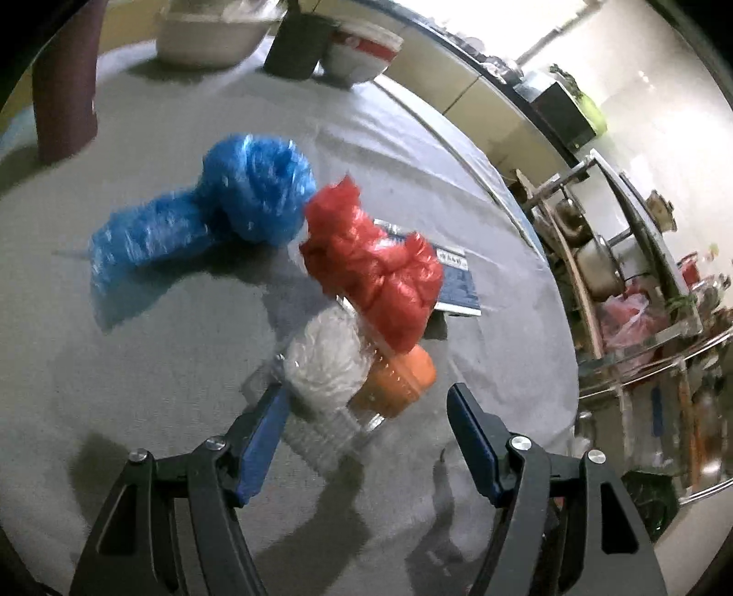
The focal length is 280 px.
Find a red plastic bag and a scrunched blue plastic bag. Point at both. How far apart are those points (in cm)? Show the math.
Red plastic bag: at (390, 280), depth ~ 11.8 cm
Scrunched blue plastic bag: at (255, 184), depth ~ 11.8 cm
Difference across the image ~ 7.9 cm
Depth difference = 11.8 - 11.8 = 0.0 cm
Total distance = sqrt(difference across the image**2 + depth difference**2) = sqrt(7.9**2 + 0.0**2) = 7.9 cm
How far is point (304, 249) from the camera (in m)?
0.131
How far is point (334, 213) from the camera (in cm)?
12.1
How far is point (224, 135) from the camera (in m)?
0.185
